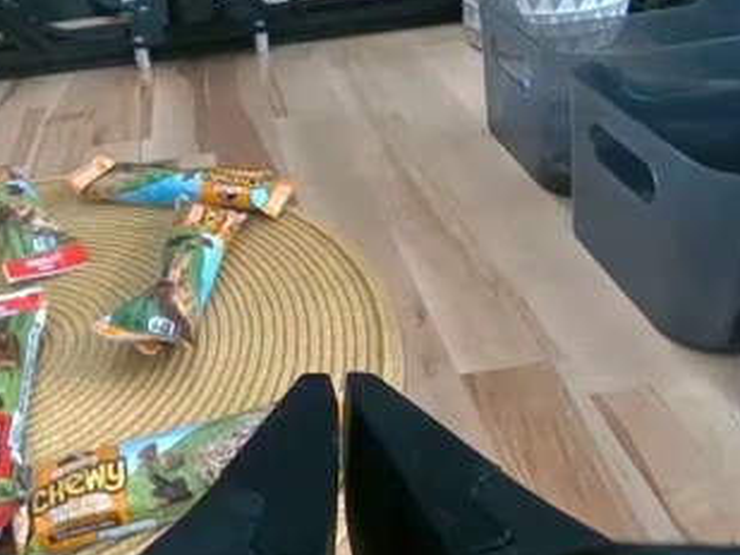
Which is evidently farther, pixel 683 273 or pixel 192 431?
pixel 683 273

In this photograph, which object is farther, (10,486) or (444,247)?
(444,247)

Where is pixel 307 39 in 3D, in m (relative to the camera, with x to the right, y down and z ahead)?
(-0.059, -0.220, 0.714)

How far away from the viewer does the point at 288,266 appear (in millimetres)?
384

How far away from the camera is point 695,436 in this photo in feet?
0.947

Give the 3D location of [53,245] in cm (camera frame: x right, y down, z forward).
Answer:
(-16.7, -1.7, 39.3)

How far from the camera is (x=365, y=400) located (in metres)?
0.096

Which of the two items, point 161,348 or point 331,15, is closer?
point 161,348

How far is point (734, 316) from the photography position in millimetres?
312

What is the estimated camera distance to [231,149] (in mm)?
512

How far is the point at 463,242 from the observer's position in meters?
0.404

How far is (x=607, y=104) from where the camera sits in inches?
13.20

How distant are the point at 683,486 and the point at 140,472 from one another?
0.179 metres

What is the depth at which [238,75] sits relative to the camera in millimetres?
641

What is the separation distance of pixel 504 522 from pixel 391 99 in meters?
0.535

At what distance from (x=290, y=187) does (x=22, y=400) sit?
196mm

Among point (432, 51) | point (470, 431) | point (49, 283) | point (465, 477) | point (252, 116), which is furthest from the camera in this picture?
point (432, 51)

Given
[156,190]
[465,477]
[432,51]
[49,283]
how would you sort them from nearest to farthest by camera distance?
[465,477] < [49,283] < [156,190] < [432,51]

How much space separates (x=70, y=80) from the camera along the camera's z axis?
660 millimetres

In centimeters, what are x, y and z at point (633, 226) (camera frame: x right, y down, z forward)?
(10.8, -2.2, 34.1)

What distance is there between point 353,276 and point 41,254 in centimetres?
16.3

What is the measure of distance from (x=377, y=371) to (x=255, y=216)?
0.149m

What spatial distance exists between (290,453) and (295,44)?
67.0 centimetres
